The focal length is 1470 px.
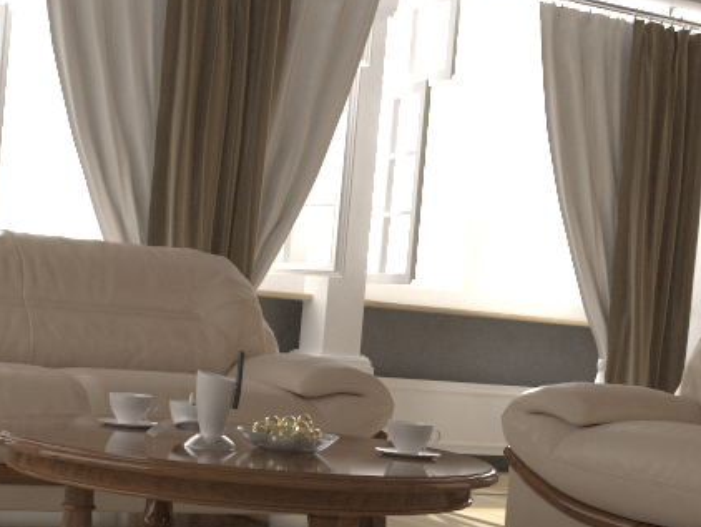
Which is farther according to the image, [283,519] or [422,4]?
[422,4]

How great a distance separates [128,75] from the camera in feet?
18.6

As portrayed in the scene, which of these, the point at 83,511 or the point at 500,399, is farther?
the point at 500,399

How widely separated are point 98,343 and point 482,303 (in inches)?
132

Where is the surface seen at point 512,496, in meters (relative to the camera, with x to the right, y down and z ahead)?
(0.49, 0.71, 4.56)

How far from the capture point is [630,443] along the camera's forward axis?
4.14 meters

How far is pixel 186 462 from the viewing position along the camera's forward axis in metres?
2.79

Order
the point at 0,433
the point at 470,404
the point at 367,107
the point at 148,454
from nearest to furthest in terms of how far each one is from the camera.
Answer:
the point at 148,454, the point at 0,433, the point at 367,107, the point at 470,404

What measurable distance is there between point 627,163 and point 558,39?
66 cm

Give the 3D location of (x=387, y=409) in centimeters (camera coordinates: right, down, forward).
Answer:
(12, 46, 466)

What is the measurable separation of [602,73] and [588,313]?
3.63 ft

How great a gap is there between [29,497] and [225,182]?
2.09 meters

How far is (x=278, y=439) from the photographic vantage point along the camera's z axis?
3.15m

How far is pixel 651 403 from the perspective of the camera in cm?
453

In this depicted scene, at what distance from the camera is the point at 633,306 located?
6.91 meters

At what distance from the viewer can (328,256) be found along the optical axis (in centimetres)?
663

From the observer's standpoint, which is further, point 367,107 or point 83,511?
point 367,107

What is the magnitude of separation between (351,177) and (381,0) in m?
0.86

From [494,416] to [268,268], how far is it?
1.90 metres

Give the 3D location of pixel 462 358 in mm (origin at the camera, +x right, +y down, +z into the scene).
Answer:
(556, 476, 7476)

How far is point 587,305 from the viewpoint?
22.9 feet

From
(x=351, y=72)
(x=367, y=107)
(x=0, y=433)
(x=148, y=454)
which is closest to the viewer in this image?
(x=148, y=454)

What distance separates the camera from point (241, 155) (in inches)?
233
